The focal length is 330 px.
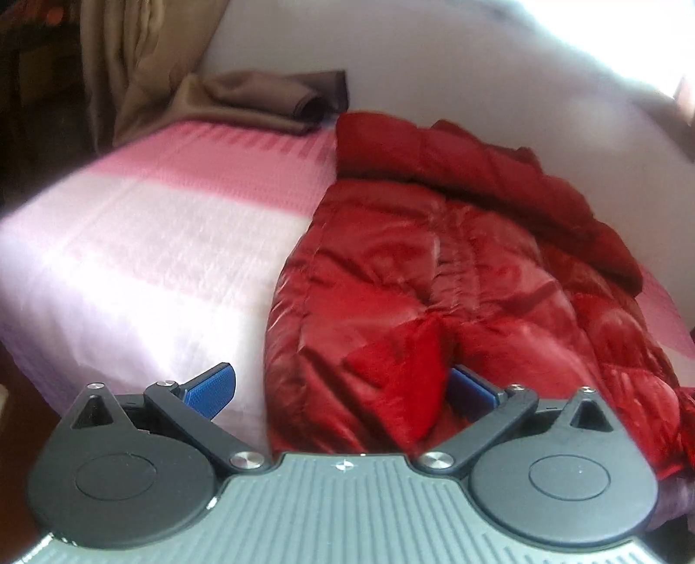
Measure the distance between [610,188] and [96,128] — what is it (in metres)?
1.154

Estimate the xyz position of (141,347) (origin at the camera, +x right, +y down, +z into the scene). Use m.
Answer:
(-0.108, 0.030, 0.146)

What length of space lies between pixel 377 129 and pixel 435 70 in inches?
11.32

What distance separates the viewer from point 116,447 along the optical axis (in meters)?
0.055

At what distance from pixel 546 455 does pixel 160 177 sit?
1.173 ft

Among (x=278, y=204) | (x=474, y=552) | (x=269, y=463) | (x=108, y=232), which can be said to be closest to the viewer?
(x=474, y=552)

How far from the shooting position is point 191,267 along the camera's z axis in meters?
0.198

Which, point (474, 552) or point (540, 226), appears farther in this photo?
point (540, 226)

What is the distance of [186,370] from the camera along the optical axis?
5.72 inches

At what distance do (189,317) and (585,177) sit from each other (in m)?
0.735

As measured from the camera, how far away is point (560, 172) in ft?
1.726

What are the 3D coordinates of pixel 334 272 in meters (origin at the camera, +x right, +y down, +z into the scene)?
(-0.005, -0.011, 0.177)

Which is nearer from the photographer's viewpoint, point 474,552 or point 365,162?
point 474,552

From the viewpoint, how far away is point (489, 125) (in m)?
0.523

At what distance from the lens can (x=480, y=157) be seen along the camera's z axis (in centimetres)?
35.4

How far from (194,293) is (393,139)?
0.295 meters

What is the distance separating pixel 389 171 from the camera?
320 millimetres

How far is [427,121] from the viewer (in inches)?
21.85

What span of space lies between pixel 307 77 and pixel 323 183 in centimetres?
33.1

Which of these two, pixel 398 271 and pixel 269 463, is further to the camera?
pixel 398 271

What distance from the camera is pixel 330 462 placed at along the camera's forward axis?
2.43 inches

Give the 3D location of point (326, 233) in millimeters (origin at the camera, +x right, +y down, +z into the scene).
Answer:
(-12, -40, 216)

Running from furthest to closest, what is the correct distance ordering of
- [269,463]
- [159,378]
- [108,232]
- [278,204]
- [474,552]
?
[278,204], [108,232], [159,378], [269,463], [474,552]
